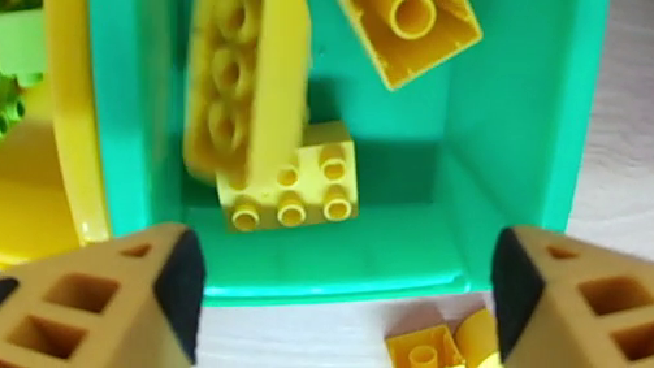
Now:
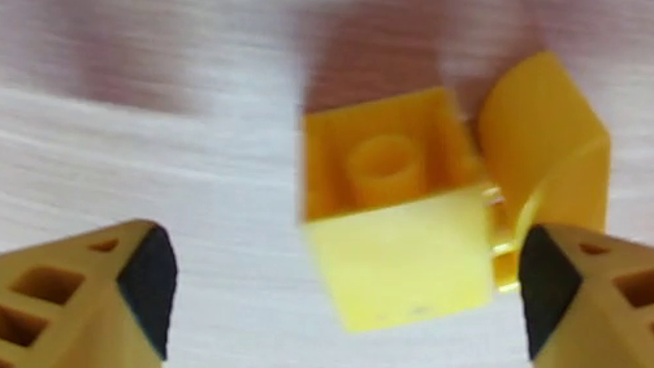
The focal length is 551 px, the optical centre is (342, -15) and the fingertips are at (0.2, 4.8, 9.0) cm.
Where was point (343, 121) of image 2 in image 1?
[404, 341]
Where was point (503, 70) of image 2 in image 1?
[466, 316]
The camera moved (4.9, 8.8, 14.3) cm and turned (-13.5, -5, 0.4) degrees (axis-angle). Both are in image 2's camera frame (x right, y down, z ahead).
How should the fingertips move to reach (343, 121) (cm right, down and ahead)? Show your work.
Match in image 1: (404, 341)
Lens distortion: too large to triangulate
Depth by eye ≈ 10.8 cm
Right of the camera = (x - centre x) · depth / focal length = (343 - 342) · 10.8 / 551 = 0.0 cm
Down from the camera = (y - centre y) · depth / focal length = (121 - (-15)) · 10.8 / 551 = 2.7 cm
Offset = (right, down, depth) - fingertips = (0.0, 2.7, 10.8) - (0.2, 4.8, 9.0) = (-0.2, -2.1, 1.8) cm
Between the fingers? no
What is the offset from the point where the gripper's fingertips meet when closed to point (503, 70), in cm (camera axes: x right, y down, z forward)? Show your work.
Match in image 1: (466, 316)
Lens distortion: too large to triangulate
Depth by eye ≈ 11.1 cm
Right of the camera ≈ 3.4 cm
Down from the camera ≈ 1.8 cm
Offset = (right, down, depth) - fingertips = (3.4, 1.8, 11.1) - (0.2, 4.8, 9.0) = (3.2, -3.0, 2.1) cm
Between the fingers? no
